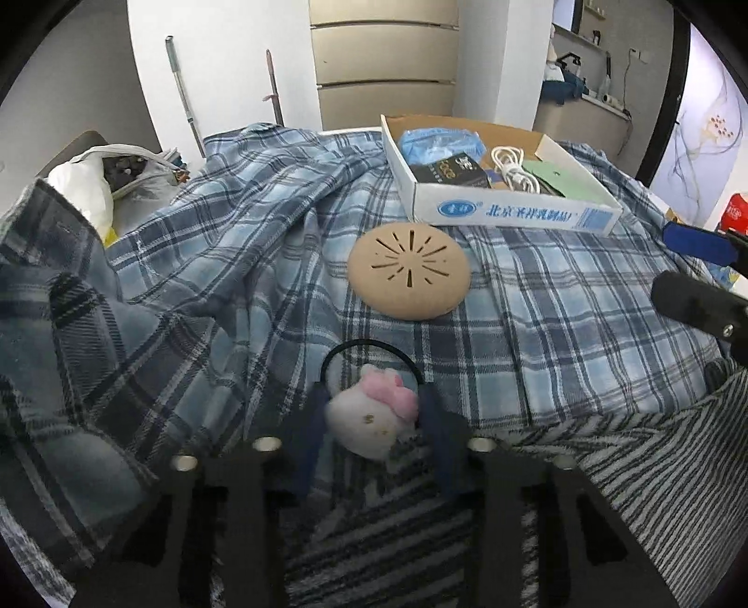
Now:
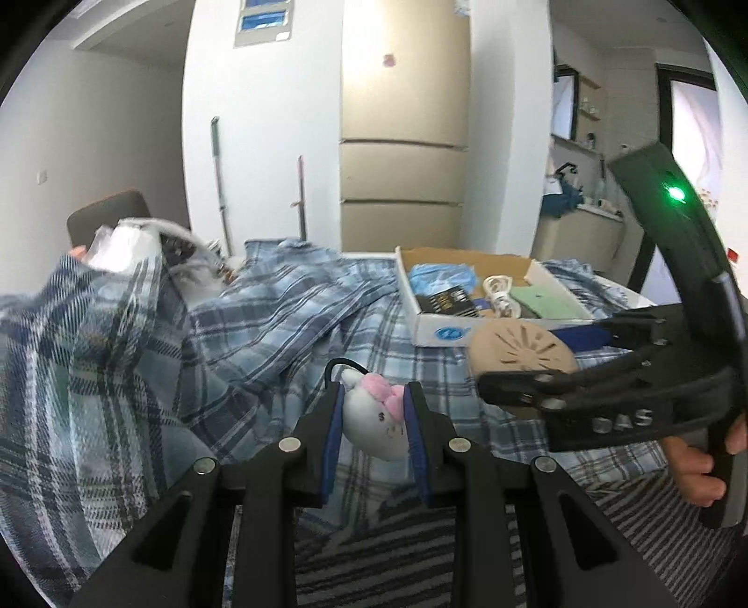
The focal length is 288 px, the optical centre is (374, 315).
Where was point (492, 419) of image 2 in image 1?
[519, 321]
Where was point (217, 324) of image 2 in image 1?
[163, 237]
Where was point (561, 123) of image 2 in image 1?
[562, 16]
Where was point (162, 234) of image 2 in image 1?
[106, 159]
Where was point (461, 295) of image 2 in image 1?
[467, 162]
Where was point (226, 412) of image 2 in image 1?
[166, 353]
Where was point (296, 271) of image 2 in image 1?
[262, 155]
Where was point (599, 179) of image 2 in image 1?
[604, 76]
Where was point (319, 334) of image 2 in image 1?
[289, 221]
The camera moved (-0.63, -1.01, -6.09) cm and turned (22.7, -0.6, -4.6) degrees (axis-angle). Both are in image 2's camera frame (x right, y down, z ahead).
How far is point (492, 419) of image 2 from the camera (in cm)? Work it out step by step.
In image 1: (519, 321)
Lens distortion: too large to triangulate
Estimated depth ≈ 21.6 cm
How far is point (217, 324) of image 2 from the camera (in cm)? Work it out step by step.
In image 1: (163, 237)
Lens distortion: too large to triangulate
Estimated depth ≈ 24.3 cm
